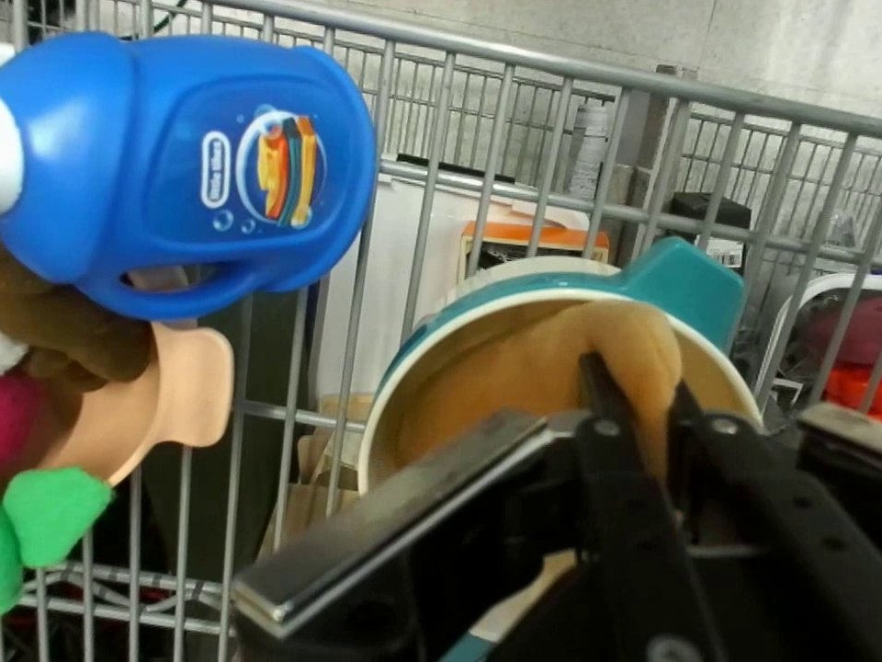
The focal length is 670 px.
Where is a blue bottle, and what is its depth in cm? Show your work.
Location: (170, 150)
Edge pixels: (147, 319), (153, 39)
Size in the image = sqrt((153 - 147)**2 + (319 - 39)**2) = 280 px
Physical size ~ 6.9 cm
Depth = focal length * physical size / size in the image = 670 * 6.9 / 280 = 16.5 cm
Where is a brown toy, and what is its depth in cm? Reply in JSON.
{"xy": [88, 343], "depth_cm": 19.1}
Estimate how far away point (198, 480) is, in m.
0.31
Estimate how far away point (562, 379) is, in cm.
18.0
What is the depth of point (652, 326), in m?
0.16
